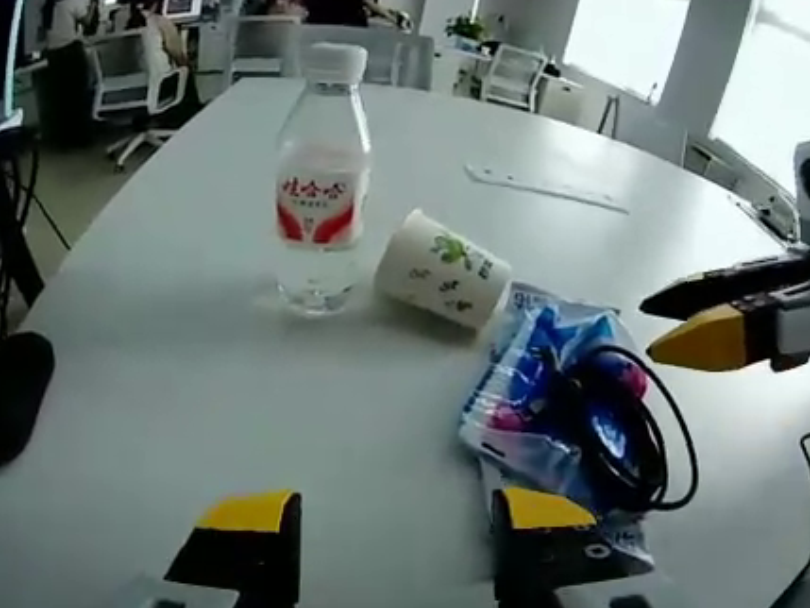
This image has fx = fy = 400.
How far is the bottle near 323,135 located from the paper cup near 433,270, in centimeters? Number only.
11.0
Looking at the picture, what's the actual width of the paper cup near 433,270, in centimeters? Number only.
5.5
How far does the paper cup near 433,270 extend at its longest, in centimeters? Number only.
8.2
